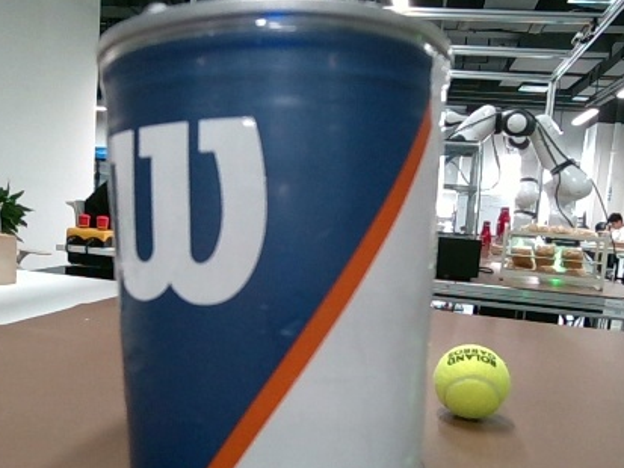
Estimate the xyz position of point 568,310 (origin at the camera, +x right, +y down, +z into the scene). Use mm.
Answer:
(718, 214, 1608)

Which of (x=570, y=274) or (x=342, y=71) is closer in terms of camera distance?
(x=342, y=71)

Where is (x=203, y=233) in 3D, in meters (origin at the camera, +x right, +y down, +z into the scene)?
(-0.017, 0.000, 0.094)

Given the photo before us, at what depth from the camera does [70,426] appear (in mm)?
437

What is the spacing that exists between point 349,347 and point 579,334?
1.016 metres

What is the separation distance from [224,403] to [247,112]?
0.047m

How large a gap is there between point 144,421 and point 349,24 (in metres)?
0.076

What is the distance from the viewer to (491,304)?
1.641m

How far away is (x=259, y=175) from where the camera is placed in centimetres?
9.2

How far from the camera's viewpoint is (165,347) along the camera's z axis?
0.322ft

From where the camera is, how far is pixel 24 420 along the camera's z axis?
44.1 cm

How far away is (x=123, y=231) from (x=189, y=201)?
0.059 feet

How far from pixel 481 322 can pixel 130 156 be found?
1.016 metres

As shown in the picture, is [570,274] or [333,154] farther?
[570,274]

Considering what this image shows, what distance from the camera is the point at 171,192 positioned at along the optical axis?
9.6 cm

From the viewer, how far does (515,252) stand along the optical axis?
6.291 feet

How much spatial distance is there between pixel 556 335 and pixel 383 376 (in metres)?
0.959

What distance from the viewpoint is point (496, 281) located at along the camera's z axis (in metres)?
1.752

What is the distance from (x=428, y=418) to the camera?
1.687 feet

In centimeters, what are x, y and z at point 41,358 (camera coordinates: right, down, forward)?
(-28.5, 13.2, 61.2)
